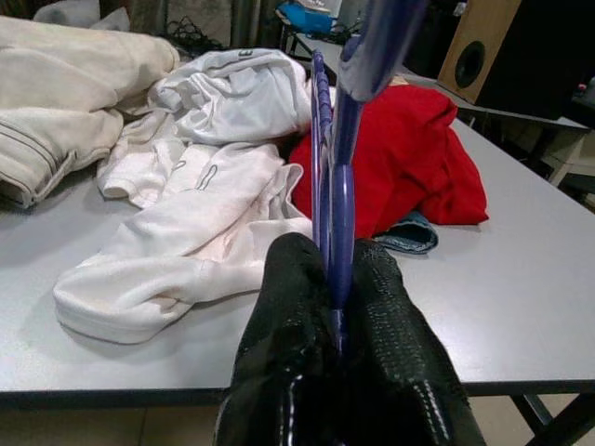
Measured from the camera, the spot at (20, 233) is 10 inches away.
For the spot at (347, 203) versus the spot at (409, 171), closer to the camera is the spot at (347, 203).
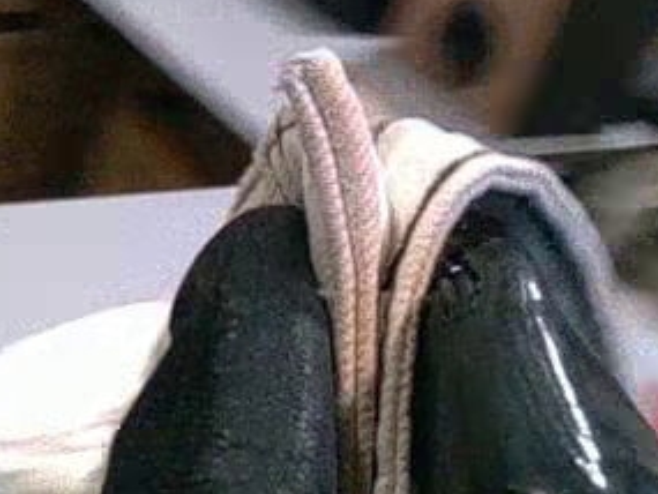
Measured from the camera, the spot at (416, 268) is 3 inches away.
